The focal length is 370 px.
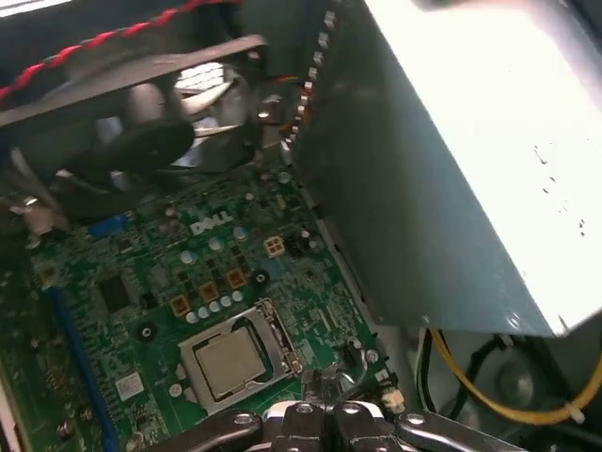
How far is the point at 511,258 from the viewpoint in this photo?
114 millimetres

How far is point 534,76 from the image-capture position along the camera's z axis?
0.130 meters

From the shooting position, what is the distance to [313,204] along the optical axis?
0.873ft

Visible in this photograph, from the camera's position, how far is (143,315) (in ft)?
0.733

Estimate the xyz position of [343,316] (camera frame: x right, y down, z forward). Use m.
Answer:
(0.029, 0.056, 0.244)

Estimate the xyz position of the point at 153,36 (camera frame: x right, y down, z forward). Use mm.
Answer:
(-42, -56, 107)

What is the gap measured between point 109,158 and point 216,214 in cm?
10.7

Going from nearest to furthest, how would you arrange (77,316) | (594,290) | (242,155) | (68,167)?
(594,290) < (68,167) < (242,155) < (77,316)

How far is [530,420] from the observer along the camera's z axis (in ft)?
0.633

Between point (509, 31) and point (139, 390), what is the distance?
24.9cm

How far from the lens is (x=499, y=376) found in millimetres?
262

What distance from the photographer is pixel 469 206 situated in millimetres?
122

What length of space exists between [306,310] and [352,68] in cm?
14.8

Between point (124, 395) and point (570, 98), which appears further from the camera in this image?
point (124, 395)

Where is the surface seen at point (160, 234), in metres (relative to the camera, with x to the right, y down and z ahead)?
(-0.088, 0.003, 0.236)

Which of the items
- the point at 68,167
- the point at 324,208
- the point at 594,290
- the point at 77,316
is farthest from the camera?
the point at 324,208

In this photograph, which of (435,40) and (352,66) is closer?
(435,40)

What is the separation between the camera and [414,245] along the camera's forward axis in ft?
0.544

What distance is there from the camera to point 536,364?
0.262 m

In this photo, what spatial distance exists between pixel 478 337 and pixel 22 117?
0.283 m

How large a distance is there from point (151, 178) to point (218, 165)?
3.4 centimetres

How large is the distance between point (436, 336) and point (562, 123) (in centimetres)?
14.3

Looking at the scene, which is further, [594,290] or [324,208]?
[324,208]
